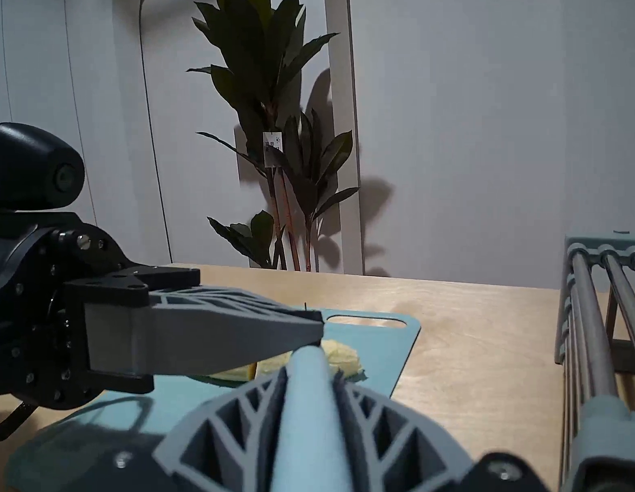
Give the range difference of the spot at [463, 54] relative to the spot at [599, 345]. I need it in m. Tell me briefly. Answer: by 1.29 m
Is the spot at [591, 155] farther from the camera than the spot at [375, 95]? Answer: No
Is the gap between the camera and the spot at [239, 242] smaller than 0.7 m? Answer: No
The spot at [239, 242] is how far from the spot at [375, 95] (m)? Tell me briefly. Answer: My estimate is 0.81 m.
How far into the scene is the spot at [405, 168], counting from the camera (m)? Tell me briefly. Answer: 1.60 m from the camera.
What's the straight distance from the spot at [403, 166] over to the spot at [591, 155] (m)? Tell me briefly. Answer: 0.68 m or so.
Camera distance of the spot at [403, 166] (m)? Tell me briefly. Answer: It's about 1.60 m away.
If you stretched a string from the spot at [463, 54] straight to the spot at [405, 168], how long would it be (m)? Tell me briefly. Answer: Close to 0.47 m.
